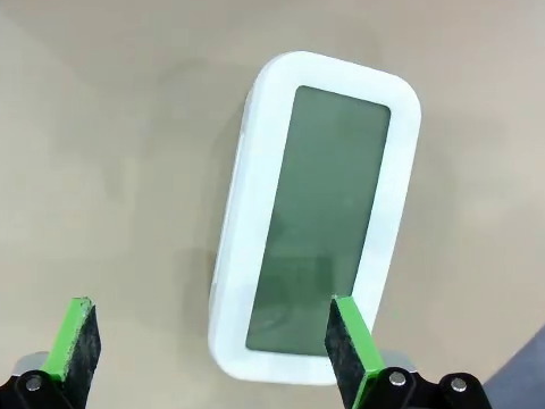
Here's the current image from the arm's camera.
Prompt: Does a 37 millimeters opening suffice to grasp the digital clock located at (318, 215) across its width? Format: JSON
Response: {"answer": false}

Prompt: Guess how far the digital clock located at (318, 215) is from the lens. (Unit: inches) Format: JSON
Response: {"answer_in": 6.3}

